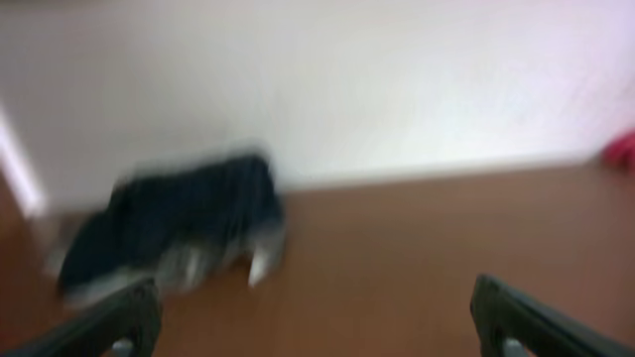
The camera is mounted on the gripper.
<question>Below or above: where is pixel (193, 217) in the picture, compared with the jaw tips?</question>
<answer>Pixel (193, 217) appears above the jaw tips in the picture.</answer>
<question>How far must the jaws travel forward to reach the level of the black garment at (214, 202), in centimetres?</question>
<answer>That'd be 32.0 centimetres.</answer>
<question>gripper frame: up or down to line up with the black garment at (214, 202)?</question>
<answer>The gripper should go down.</answer>
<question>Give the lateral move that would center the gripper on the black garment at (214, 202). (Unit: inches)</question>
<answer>About 5.7 inches left.</answer>
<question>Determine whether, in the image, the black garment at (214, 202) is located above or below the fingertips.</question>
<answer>The black garment at (214, 202) appears above the fingertips in the image.</answer>
